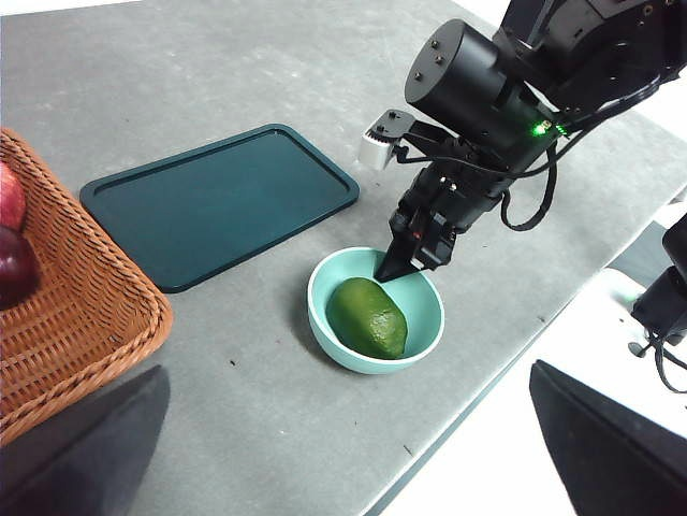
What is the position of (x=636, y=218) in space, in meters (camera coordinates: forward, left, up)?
(0.677, -0.393, 0.055)

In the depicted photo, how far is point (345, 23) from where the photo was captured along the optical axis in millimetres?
912

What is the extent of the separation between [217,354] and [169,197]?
0.20 meters

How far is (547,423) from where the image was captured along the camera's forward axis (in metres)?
0.11

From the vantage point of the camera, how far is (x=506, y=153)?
377 millimetres

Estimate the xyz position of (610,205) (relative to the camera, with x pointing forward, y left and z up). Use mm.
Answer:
(684, -361, 73)

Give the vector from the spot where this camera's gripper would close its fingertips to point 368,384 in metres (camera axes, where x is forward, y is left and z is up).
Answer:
(0.300, -0.014, -0.079)

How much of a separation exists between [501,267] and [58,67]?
617mm

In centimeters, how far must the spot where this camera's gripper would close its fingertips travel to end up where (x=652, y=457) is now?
6.5

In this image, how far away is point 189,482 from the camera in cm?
34.2

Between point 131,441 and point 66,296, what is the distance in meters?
0.36

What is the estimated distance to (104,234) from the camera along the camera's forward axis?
1.287 ft

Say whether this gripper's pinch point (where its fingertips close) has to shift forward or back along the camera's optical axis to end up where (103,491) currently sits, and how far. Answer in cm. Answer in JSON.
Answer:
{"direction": "back", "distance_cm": 2.8}

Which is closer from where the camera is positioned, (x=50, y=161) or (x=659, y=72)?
(x=659, y=72)

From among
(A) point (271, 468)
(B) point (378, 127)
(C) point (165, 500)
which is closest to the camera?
(C) point (165, 500)

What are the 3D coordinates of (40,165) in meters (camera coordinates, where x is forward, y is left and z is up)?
(0.431, 0.274, 0.082)

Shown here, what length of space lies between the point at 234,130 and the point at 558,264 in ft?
1.42

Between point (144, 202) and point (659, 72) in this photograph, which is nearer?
point (659, 72)

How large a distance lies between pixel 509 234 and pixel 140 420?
0.55 m

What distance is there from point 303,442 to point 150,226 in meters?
0.26

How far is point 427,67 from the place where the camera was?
35.5cm

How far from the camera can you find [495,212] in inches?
24.39

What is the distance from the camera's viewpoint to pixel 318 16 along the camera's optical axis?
0.91m

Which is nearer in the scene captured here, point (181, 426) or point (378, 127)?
point (181, 426)

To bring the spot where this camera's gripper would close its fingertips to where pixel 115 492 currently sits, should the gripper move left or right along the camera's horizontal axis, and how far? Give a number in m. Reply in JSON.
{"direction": "left", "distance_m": 0.049}

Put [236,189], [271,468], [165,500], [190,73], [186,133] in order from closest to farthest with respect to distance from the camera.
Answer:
1. [165,500]
2. [271,468]
3. [236,189]
4. [186,133]
5. [190,73]

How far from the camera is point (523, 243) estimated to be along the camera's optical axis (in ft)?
1.94
